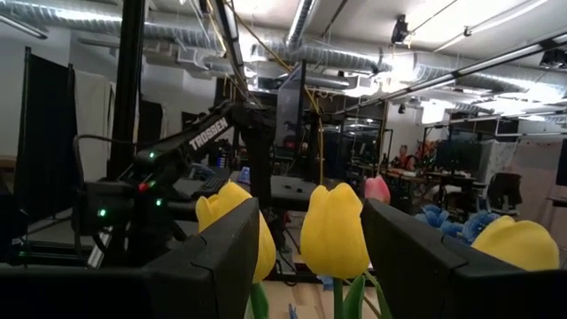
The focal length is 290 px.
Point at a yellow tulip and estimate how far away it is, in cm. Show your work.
Position in the image: (333, 246)
Endpoints: (326, 189), (337, 277)
Apparent size = sqrt((337 - 326)**2 + (277 - 189)**2) = 89 px
Physical size ~ 4.3 cm
Distance = focal length * physical size / apparent size = 290 * 4.3 / 89 = 14.0 cm
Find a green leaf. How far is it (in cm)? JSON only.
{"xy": [355, 296], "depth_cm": 15.5}
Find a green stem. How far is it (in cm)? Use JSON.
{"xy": [337, 283], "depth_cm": 14.3}
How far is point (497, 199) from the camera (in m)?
4.019
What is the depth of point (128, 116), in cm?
64.8
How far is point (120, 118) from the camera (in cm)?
64.2
